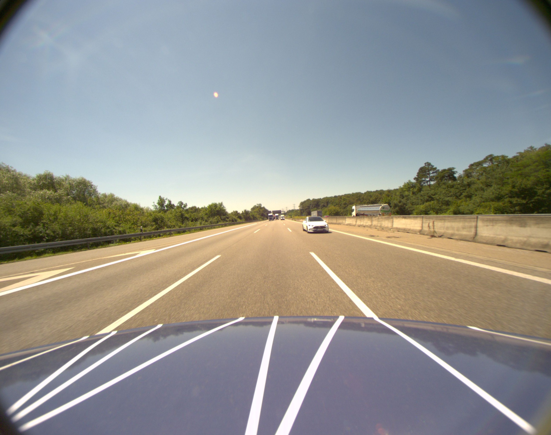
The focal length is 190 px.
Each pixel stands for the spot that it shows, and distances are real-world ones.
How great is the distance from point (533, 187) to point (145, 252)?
48848 millimetres

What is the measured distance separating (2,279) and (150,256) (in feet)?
13.7

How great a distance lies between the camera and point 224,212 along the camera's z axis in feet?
182

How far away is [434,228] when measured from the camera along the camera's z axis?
1056 cm

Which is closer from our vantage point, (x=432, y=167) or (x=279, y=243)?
(x=279, y=243)

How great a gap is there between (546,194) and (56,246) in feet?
180

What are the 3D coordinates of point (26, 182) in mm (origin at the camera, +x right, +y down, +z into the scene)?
(-35456, -5261, 27469)

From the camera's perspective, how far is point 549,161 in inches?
1222

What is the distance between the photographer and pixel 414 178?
77670 mm

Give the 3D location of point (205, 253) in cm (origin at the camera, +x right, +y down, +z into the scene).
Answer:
(-350, 165, 950)

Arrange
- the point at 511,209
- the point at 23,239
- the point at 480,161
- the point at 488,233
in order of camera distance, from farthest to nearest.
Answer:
the point at 480,161
the point at 511,209
the point at 23,239
the point at 488,233

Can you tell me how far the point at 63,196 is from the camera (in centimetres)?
2951

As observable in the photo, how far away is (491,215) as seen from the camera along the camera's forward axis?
1137 inches

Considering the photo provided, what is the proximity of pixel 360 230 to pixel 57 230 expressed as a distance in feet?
77.9

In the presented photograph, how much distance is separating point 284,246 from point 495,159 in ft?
241

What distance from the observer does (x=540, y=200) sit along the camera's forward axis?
92.0ft

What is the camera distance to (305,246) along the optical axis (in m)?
10.7

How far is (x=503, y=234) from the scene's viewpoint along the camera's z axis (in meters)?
7.45

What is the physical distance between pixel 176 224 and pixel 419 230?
27101 millimetres

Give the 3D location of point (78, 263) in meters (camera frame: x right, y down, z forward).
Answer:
(-8.60, 1.92, 8.38)

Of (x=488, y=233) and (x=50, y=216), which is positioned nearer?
(x=488, y=233)

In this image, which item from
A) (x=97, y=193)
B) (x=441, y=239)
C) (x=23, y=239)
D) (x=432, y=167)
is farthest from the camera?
(x=432, y=167)

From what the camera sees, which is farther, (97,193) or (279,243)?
(97,193)
